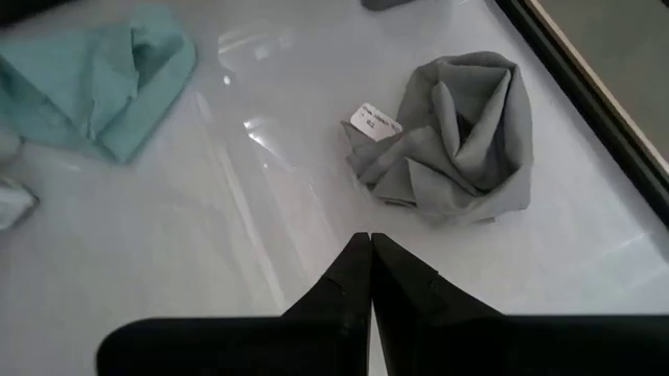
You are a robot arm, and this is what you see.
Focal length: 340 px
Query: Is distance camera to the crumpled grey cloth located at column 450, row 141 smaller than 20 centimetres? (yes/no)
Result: No
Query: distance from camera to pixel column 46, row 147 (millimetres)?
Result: About 389 millimetres from the camera.
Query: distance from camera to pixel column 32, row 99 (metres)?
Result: Approximately 0.393 metres.
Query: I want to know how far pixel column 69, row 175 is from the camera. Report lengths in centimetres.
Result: The depth is 37.7 centimetres.
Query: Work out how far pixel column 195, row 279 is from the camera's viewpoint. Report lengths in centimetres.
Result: About 33.7 centimetres.
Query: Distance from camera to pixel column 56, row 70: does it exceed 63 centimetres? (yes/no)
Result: No
